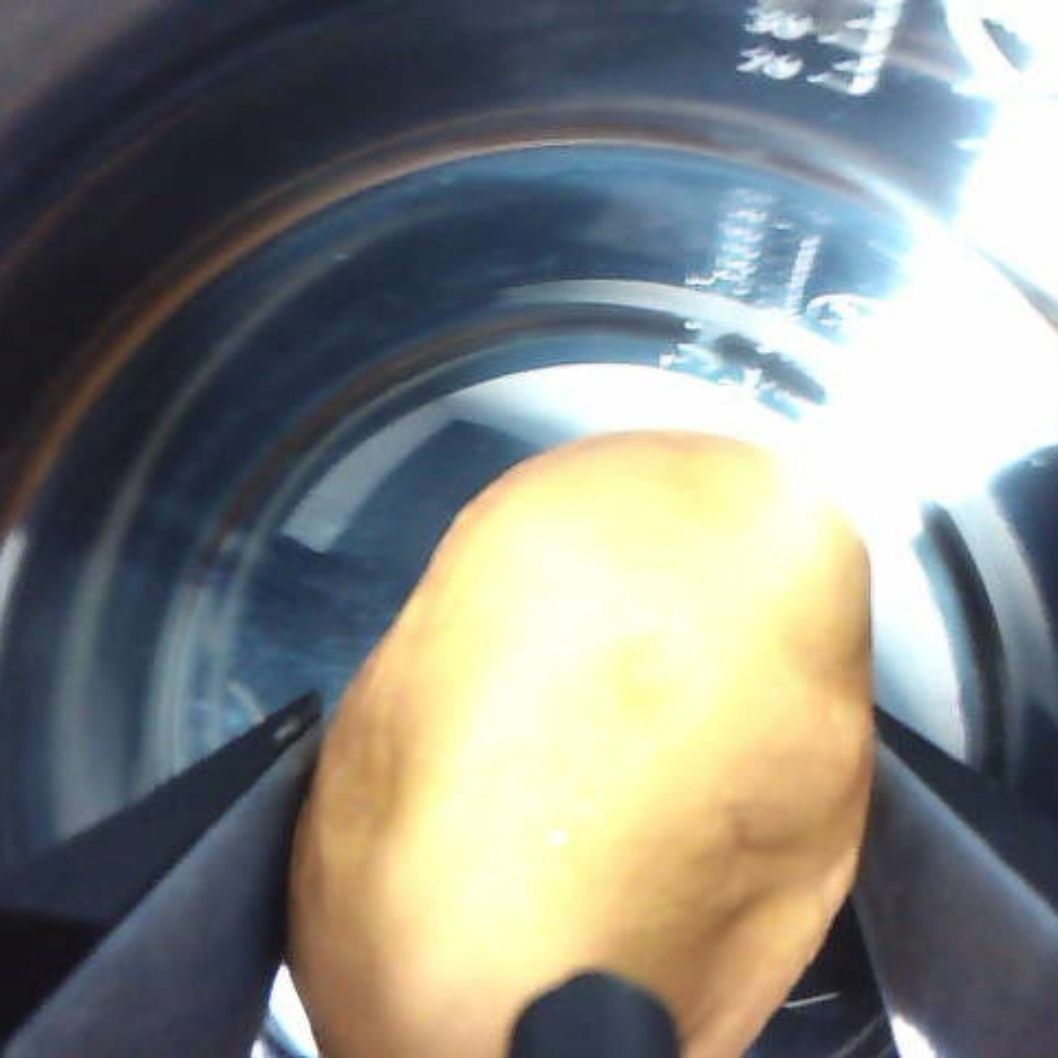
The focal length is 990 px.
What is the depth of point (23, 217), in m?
0.11
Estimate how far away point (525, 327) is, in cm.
15.6
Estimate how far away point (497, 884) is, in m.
0.08
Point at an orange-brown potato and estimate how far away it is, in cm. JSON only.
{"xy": [605, 730], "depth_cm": 8.6}
